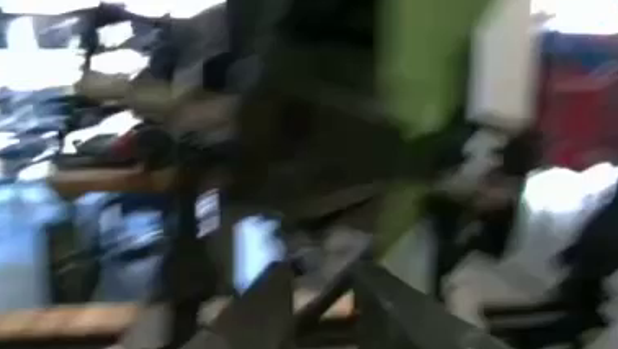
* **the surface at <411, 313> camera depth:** 3.2 inches.
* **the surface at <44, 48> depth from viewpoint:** 135.4 inches.
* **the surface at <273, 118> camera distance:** 6.9 inches.
